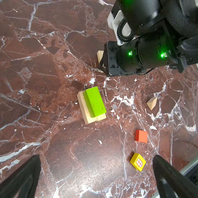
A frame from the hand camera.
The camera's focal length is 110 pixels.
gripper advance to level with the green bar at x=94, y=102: 6 in
